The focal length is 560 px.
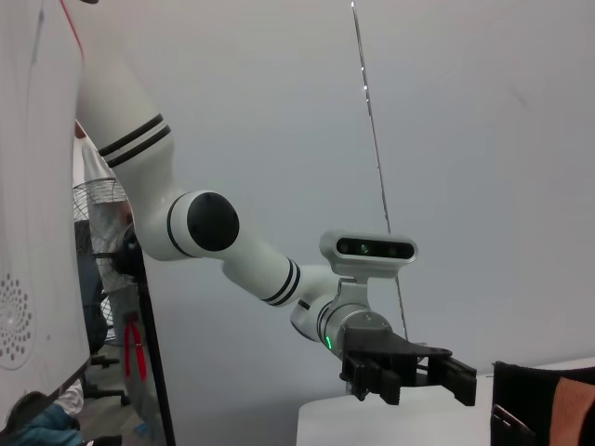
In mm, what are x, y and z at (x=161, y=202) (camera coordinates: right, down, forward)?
(-145, -22, 574)

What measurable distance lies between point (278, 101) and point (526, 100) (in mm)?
399

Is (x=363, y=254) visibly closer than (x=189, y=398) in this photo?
Yes

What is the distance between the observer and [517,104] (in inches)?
35.97

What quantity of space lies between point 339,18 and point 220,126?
25.6 cm

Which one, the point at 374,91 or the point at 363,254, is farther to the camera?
the point at 374,91

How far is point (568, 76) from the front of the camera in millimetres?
911

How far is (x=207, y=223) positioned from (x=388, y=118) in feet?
1.539

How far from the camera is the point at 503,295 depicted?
94.1 centimetres

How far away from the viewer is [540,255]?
93.7 centimetres

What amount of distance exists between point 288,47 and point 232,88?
11.0 centimetres

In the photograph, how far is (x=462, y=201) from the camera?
3.037ft

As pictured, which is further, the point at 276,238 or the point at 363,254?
the point at 276,238

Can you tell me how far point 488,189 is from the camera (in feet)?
3.034

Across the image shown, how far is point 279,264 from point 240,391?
40.2cm

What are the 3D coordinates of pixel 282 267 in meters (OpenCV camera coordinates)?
(-0.024, 0.048, 0.624)

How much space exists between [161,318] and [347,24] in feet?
1.842

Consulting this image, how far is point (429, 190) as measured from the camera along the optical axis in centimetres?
92.3

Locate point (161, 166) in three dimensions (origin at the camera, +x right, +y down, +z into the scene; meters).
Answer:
(-0.143, -0.057, 0.565)

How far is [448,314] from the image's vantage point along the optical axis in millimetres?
941

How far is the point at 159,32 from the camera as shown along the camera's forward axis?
35.16 inches
